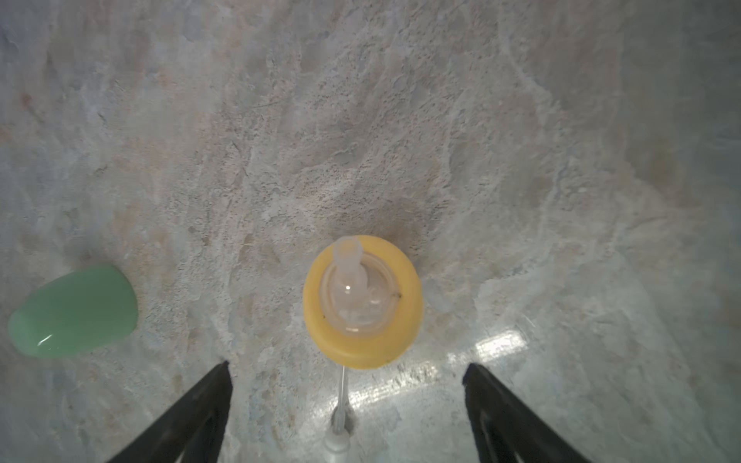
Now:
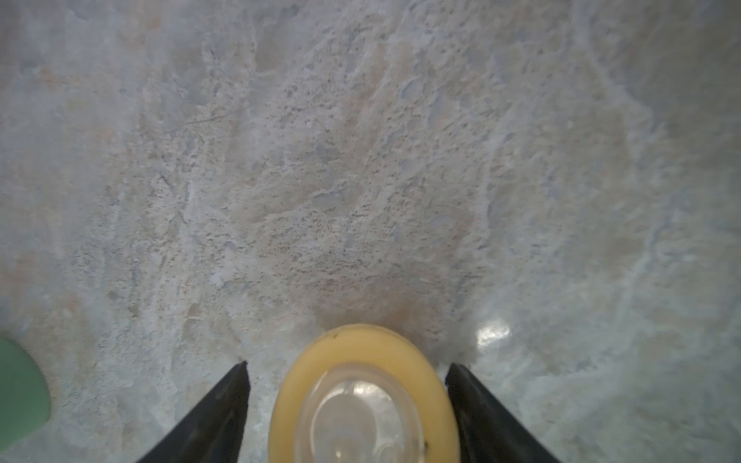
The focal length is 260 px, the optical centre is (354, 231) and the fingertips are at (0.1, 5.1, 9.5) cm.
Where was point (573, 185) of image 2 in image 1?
[504, 142]
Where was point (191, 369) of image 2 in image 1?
[243, 284]
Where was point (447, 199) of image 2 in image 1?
[422, 154]
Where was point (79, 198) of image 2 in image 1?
[175, 160]
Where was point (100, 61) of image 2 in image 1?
[199, 68]
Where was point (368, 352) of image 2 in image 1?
[366, 244]
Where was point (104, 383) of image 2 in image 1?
[178, 298]
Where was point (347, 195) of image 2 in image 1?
[357, 153]
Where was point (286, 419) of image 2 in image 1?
[314, 282]
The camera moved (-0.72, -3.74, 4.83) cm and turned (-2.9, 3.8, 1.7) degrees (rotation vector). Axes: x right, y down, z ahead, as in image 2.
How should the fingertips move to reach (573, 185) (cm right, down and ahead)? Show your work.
Same point in image 1: (504, 142)
Lens distortion: small
Without the rotation = (504, 142) rotated by (2.9, -3.8, -1.7) degrees = (482, 126)
Disparity in x = 482 - 573 = -91 px
Pixels from centre = 482 - 354 = 128 px
Depth = (focal length · move right - pixels from centre · move ahead) / disparity = (260 · (-0.72) - 128 · 4.83) / (-91) = (-187.2 - 618.24) / (-91) = -805.44 / (-91) = 8.9 cm
Right of the camera = (x - centre x) · depth / focal length = (573 - 354) · 8.9 / 260 = 7.5 cm
Down from the camera = (y - centre y) · depth / focal length = (185 - 231) · 8.9 / 260 = -1.6 cm
Offset = (right, down, depth) - fingertips = (7.5, -1.6, 8.9) - (0.1, 5.1, 9.5) = (7.4, -6.7, -0.6) cm
Between the fingers? no
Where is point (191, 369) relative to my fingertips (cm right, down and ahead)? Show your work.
Same point in image 1: (243, 284)
Lens distortion: small
Without the rotation = (243, 284) rotated by (2.9, -3.8, -1.7) degrees = (225, 275)
Disparity in y = 275 - 369 = -94 px
Pixels from centre = 275 - 231 = 44 px
Depth = (focal length · move down - pixels from centre · move ahead) / disparity = (260 · (-3.74) - 44 · 4.83) / (-94) = (-972.4 - 212.52) / (-94) = -1184.92 / (-94) = 12.6 cm
Right of the camera ≈ -7.9 cm
Down from the camera ≈ 6.2 cm
Offset = (right, down, depth) - fingertips = (-7.9, 6.2, 12.6) - (0.1, 5.1, 9.5) = (-8.0, 1.1, 3.1) cm
Between the fingers? no
